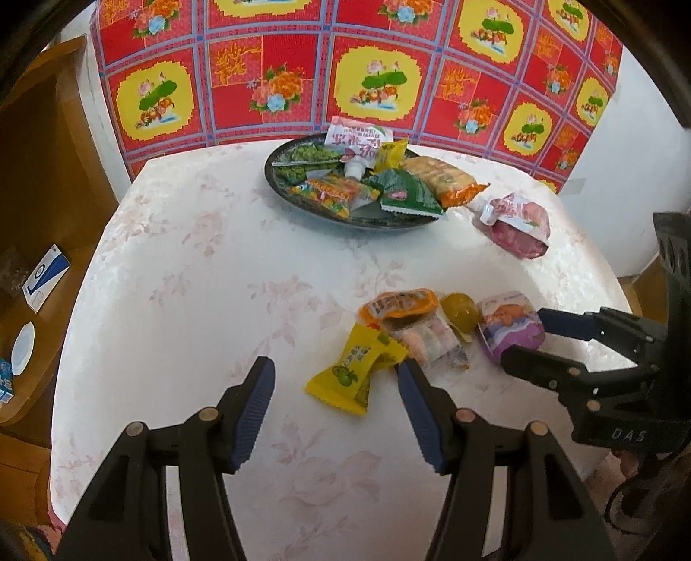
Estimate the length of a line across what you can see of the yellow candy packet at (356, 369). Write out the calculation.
Real size: about 4.7 cm
Edge pixels: (331, 405), (383, 332)
Apparent size = sqrt((383 - 331)^2 + (405 - 332)^2) = 90 px
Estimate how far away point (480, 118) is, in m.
0.301
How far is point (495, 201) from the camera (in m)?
0.235
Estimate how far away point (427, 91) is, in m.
0.269
